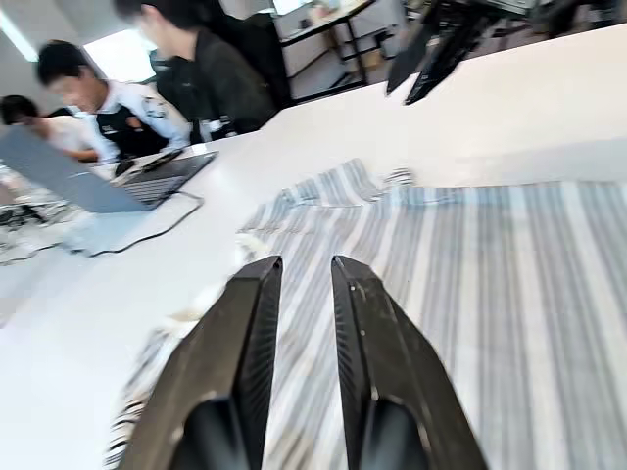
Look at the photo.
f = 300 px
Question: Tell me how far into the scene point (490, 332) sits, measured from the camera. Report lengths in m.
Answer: Looks like 0.194 m.

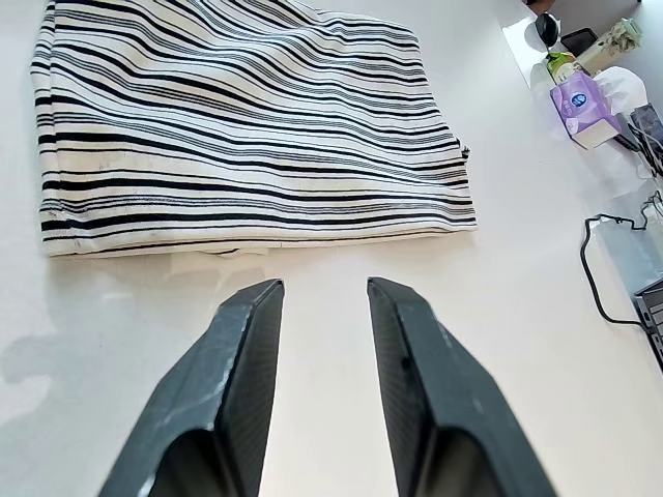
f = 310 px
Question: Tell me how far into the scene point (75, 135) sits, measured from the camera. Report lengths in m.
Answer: Looks like 0.151 m.

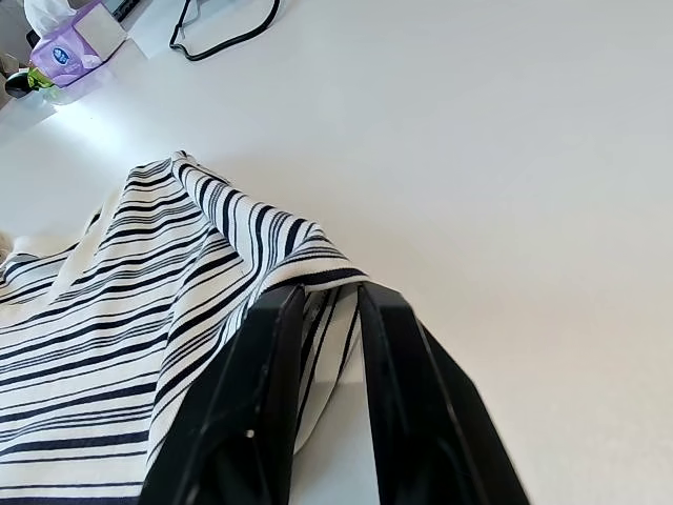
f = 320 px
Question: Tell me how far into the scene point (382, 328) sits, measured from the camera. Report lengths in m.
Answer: Looks like 0.071 m.

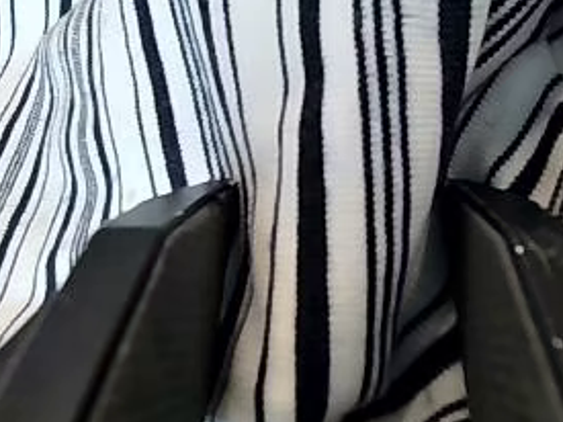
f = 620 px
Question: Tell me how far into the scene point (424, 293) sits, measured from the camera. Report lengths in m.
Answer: Looks like 0.090 m.

